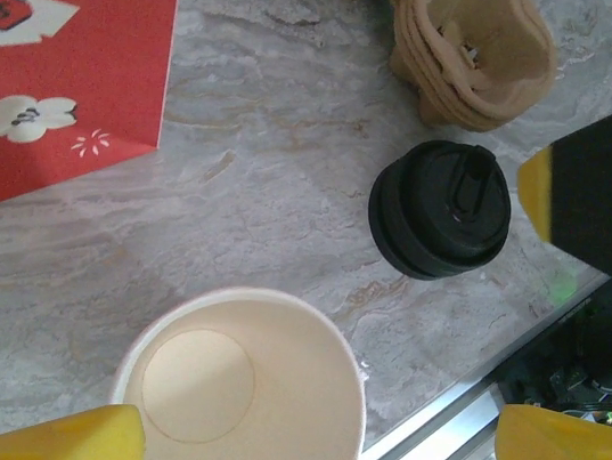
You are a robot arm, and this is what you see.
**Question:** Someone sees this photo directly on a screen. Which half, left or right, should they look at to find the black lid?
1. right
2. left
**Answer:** 1. right

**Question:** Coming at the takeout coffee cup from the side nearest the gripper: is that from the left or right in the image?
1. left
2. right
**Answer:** 2. right

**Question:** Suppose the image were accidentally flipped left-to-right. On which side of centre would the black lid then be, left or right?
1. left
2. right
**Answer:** 1. left

